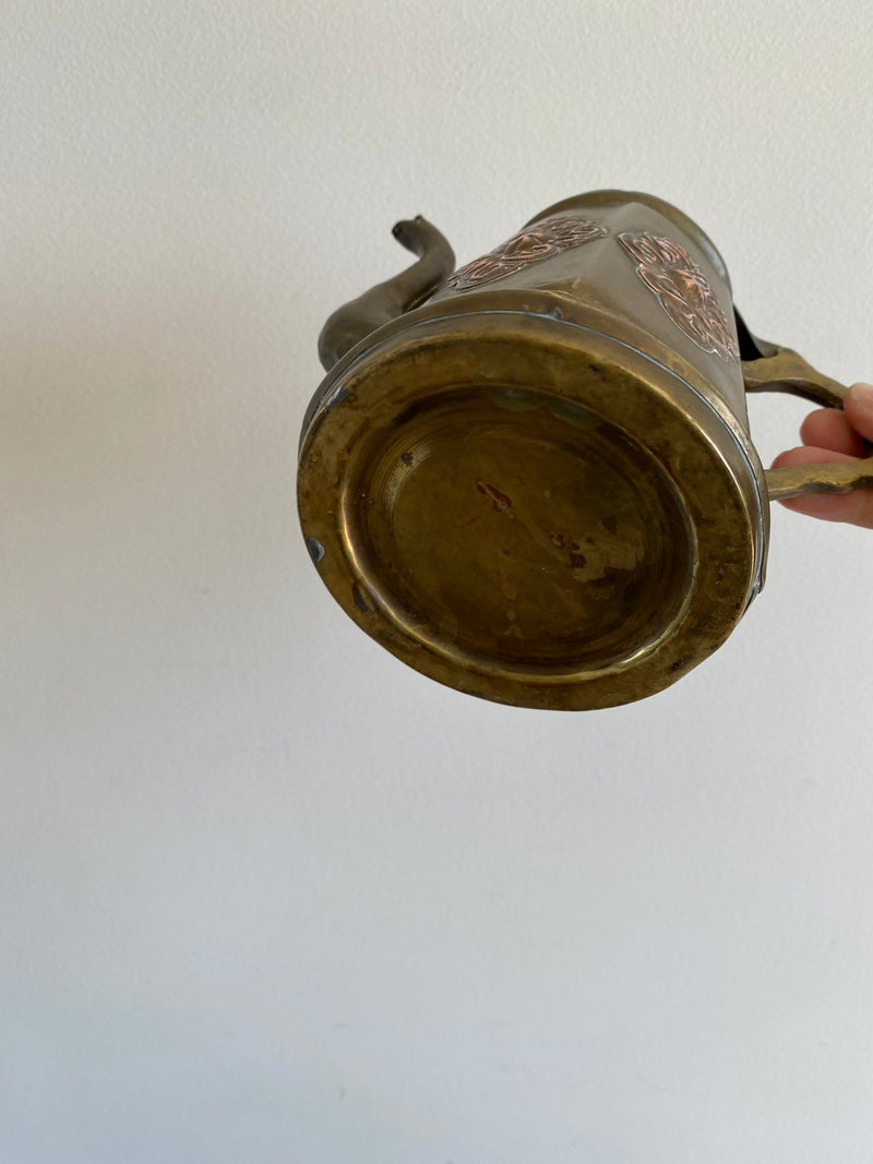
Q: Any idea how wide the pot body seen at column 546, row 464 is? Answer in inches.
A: 4.9 in
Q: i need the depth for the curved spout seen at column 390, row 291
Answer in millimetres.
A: 408 mm
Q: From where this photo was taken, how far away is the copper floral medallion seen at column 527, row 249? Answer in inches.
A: 15.2 in
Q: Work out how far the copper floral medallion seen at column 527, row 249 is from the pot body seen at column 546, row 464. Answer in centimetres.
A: 7.4 cm
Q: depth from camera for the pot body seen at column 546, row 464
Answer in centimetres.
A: 35.1 cm
